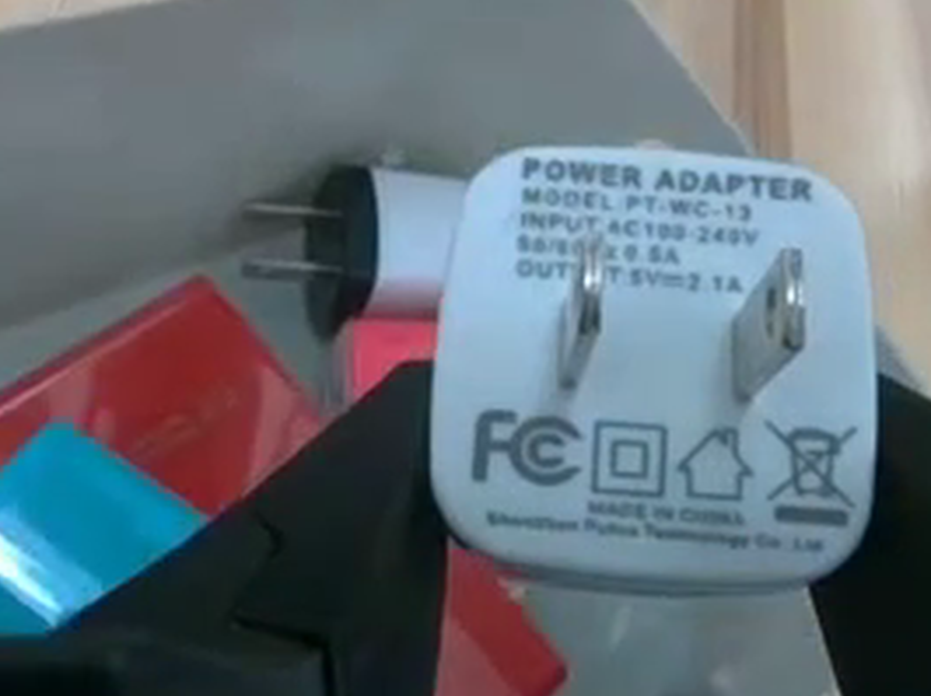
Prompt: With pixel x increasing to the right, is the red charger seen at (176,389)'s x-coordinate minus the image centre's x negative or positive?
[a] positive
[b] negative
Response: b

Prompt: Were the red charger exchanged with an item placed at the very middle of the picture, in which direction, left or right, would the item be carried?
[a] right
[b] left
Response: b

